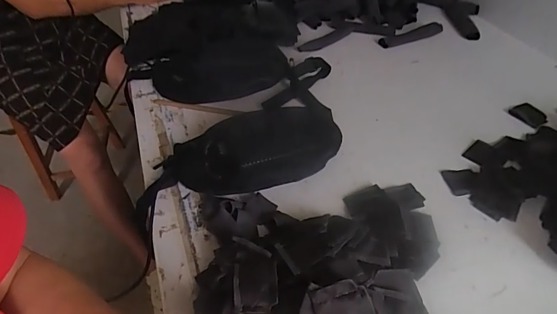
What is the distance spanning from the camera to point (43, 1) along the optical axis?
3.170ft

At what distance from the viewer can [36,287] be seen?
0.31 meters

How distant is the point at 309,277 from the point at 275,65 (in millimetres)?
499

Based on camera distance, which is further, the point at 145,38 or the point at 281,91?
the point at 145,38

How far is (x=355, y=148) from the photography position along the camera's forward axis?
865mm

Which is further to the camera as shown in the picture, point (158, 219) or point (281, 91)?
point (281, 91)

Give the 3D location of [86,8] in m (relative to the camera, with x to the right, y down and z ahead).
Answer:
(-0.632, -0.488, 1.172)

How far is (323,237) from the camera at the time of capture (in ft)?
1.48

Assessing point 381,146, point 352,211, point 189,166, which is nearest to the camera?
point 352,211

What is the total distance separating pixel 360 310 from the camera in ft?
1.26

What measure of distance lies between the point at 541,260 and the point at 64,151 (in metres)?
1.19

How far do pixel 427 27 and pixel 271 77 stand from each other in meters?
0.41

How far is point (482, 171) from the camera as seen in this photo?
59.5 centimetres

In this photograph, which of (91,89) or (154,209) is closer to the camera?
(154,209)

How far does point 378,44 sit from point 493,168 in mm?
406

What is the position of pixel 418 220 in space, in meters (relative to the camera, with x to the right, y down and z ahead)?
(0.191, 0.087, 0.528)

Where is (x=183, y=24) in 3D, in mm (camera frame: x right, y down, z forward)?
(-268, -372, 1022)

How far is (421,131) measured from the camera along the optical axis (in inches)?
35.60

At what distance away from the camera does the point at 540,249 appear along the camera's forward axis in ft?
1.67

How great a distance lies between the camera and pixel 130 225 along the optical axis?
1136 millimetres

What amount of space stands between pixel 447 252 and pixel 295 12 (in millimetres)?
708

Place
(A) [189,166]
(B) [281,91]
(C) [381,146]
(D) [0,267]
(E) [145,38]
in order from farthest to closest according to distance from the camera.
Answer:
(E) [145,38]
(C) [381,146]
(B) [281,91]
(A) [189,166]
(D) [0,267]

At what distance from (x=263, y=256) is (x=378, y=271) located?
0.13 meters
